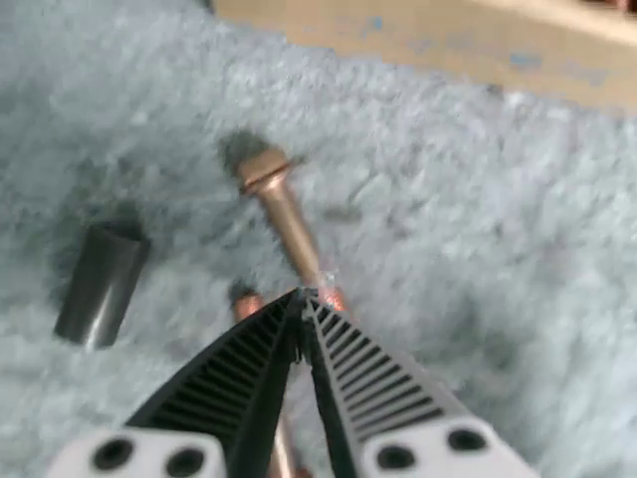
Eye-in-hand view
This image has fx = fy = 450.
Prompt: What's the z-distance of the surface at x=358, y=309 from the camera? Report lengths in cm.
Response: I'd estimate 15.4 cm.

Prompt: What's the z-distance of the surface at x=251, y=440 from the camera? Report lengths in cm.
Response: I'd estimate 8.2 cm.

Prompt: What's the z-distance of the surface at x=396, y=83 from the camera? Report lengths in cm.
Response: I'd estimate 15.1 cm.

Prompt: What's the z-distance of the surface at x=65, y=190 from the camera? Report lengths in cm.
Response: I'd estimate 13.7 cm.

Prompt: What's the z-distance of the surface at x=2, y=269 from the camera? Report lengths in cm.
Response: I'd estimate 13.6 cm.

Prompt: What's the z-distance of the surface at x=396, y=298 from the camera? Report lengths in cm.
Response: I'd estimate 15.6 cm.

